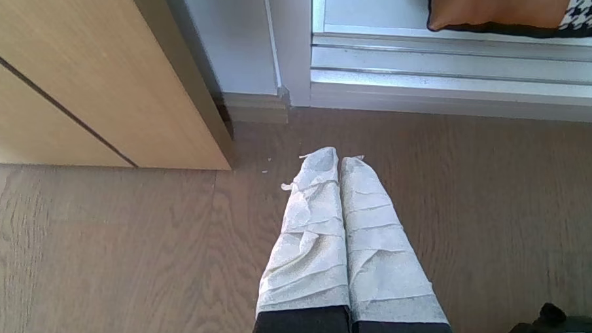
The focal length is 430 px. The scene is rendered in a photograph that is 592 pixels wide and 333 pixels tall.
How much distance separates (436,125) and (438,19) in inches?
7.51

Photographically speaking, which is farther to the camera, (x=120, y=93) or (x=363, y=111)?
(x=363, y=111)

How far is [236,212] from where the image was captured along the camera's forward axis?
0.696 metres

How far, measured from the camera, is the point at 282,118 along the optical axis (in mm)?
731

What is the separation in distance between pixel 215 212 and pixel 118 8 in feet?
1.411

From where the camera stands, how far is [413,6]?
72.6 centimetres

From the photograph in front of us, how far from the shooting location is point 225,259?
673 mm

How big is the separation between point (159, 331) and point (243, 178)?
0.895ft

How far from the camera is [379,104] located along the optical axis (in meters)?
0.739

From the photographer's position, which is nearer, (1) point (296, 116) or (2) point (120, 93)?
(2) point (120, 93)

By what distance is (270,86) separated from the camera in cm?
66.6

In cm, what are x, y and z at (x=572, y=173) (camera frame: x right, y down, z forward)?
(46.6, 1.2, 71.3)

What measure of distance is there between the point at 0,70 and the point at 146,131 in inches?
6.78

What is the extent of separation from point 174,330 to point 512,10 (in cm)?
69.0

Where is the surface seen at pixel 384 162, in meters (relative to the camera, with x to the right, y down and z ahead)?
(0.150, -0.006, 0.723)

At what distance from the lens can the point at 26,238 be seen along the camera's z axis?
681mm

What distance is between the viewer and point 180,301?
2.141 ft

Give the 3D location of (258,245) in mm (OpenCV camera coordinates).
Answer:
(-60, 128, 679)

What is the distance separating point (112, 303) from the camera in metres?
0.651

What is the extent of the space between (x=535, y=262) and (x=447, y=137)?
24.4 centimetres
